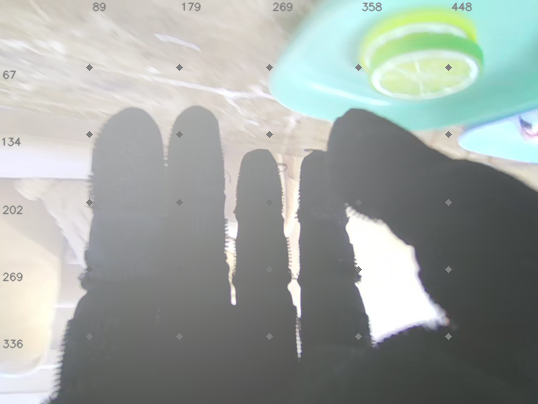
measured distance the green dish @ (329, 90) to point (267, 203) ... 10.1 centimetres
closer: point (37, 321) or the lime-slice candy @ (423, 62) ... the lime-slice candy @ (423, 62)
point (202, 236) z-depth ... 9.5 centimetres
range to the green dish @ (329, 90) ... 20.0 centimetres
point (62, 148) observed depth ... 31.6 centimetres
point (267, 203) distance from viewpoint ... 14.0 centimetres
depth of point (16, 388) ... 27.2 centimetres
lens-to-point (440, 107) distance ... 19.9 centimetres
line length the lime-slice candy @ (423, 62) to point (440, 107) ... 6.2 centimetres
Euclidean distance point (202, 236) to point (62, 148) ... 31.0 centimetres
